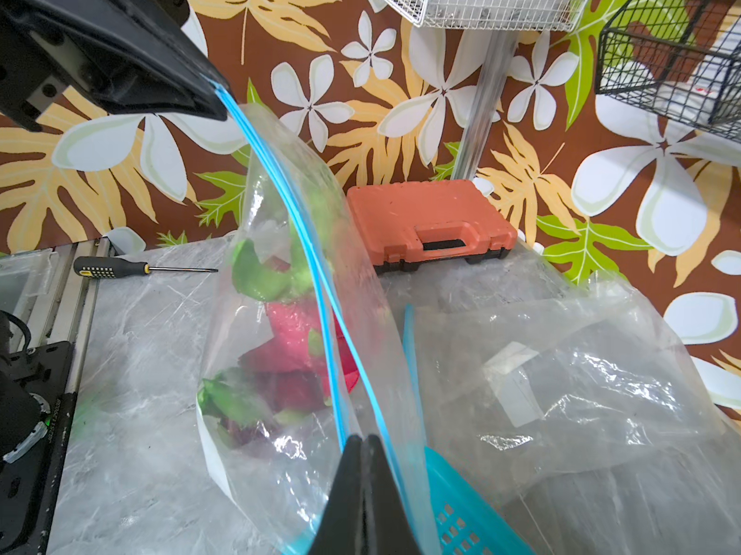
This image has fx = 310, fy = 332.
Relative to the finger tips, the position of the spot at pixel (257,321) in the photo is higher.
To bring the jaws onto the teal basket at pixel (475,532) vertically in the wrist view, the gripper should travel 6.1 inches down.
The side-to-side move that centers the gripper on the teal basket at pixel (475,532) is 3.0 inches right.
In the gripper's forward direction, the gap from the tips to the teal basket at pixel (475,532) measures 2.2 inches.
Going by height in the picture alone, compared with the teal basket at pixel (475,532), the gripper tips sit higher.
